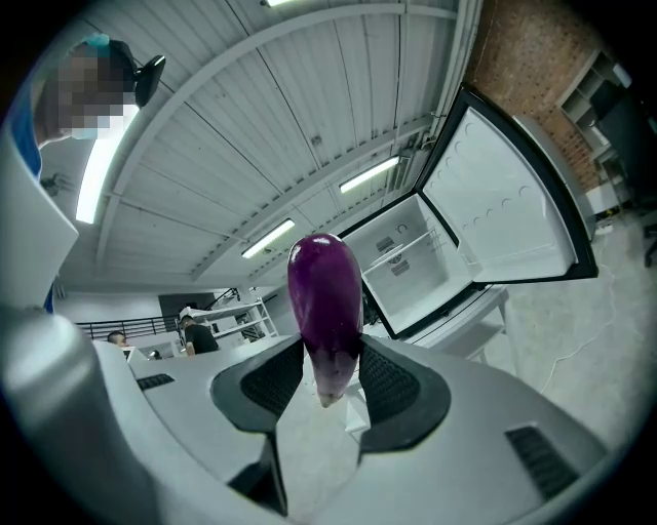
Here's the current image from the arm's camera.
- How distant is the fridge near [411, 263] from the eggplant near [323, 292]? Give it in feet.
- approximately 2.5 feet
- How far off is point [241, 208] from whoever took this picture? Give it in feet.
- approximately 7.0 feet
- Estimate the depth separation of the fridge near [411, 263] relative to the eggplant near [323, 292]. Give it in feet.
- approximately 2.1 feet
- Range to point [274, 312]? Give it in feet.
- approximately 17.8 feet
